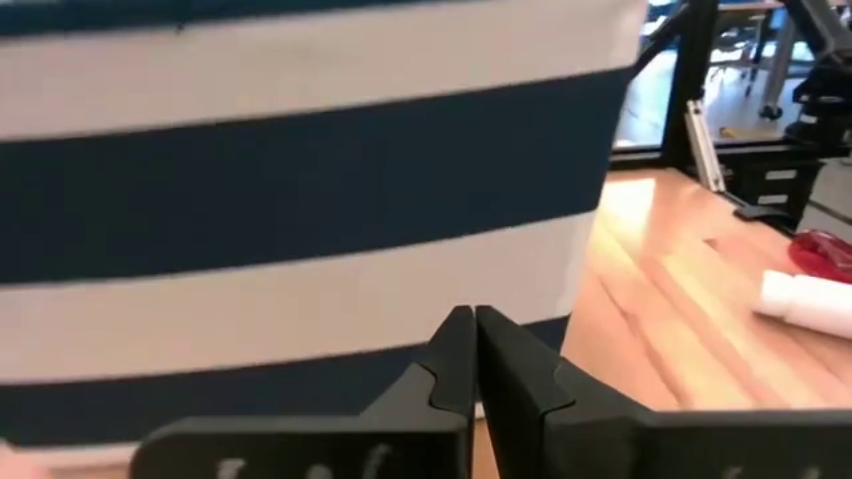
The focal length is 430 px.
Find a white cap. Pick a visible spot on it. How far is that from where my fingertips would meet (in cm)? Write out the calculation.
Where the fingertips would meet: pixel (469, 319), depth: about 11.0 cm
White cap: pixel (776, 290), depth: about 34.7 cm
Ahead = object depth - fingertip depth = 34.7 - 11.0 = 23.7 cm
Right of the fingertips: about 27.2 cm
Down from the fingertips: about 1.9 cm
Distance = sqrt(ahead^2 + right^2 + down^2) = sqrt(23.7^2 + 27.2^2 + 1.9^2) = 36.1 cm
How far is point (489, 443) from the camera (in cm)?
27.1
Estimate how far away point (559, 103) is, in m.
0.158
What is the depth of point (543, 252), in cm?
18.9
